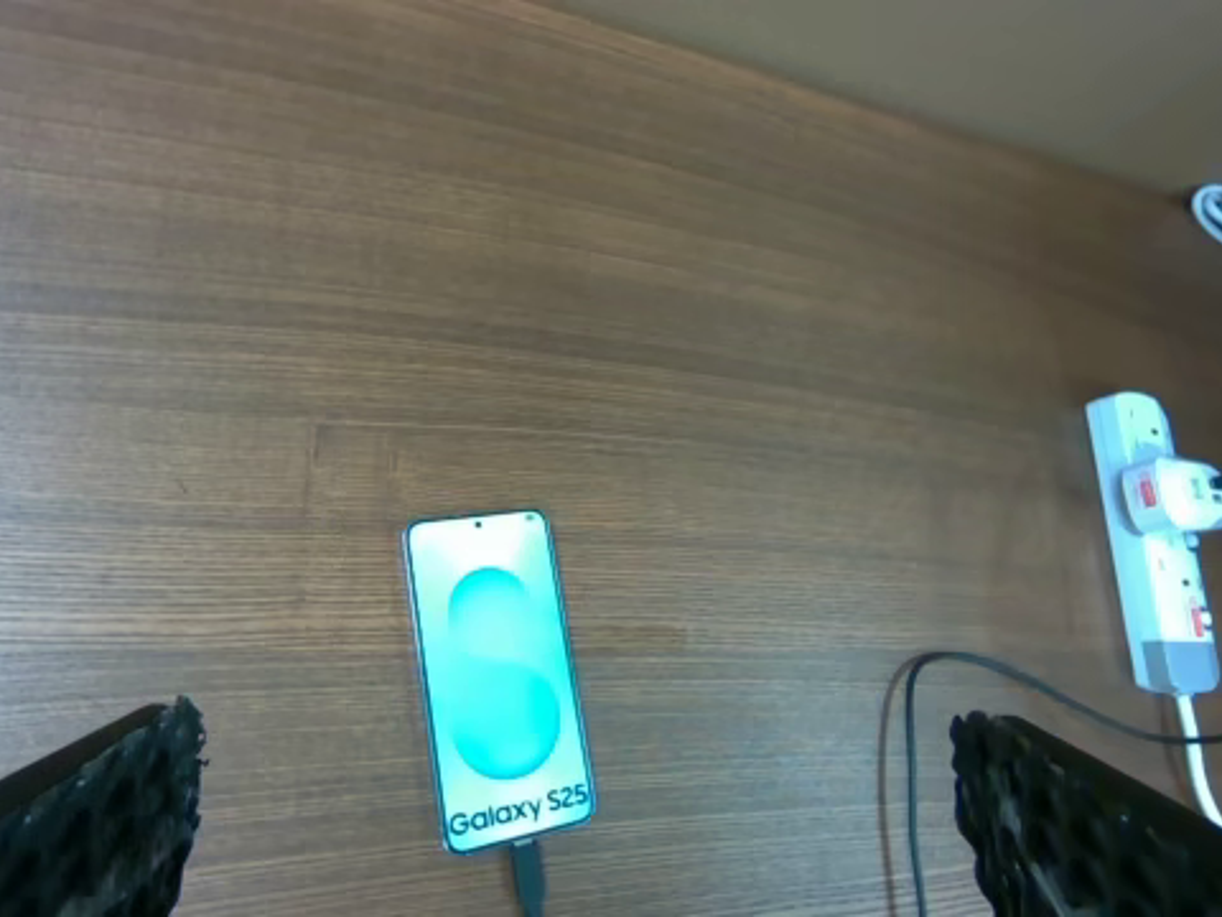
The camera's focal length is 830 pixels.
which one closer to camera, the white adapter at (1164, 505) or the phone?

The phone

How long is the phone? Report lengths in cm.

14.2 centimetres

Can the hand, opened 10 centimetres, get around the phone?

Yes

